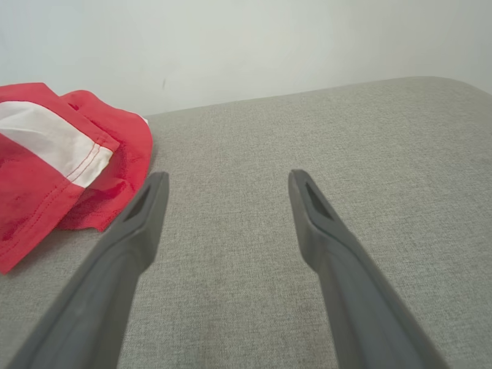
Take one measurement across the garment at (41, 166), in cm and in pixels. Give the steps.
Real size ≈ 12.7 cm
Edges: (6, 86), (69, 228)
Size in the image = √((69 − 6)² + (228 − 86)²) = 155 px
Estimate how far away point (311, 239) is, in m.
0.085
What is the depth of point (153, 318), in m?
0.175
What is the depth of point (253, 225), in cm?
22.1
